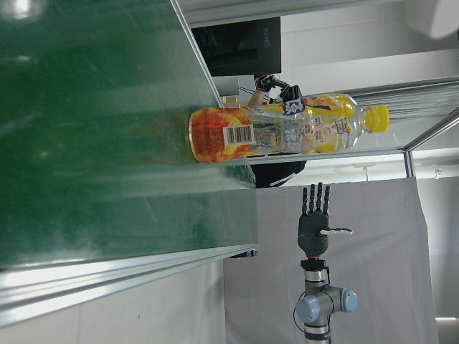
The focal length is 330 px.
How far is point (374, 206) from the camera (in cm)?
156.8
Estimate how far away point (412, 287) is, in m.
1.479
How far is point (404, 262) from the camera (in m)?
1.502
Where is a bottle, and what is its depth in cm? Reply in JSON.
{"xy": [234, 137], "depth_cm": 39.5}
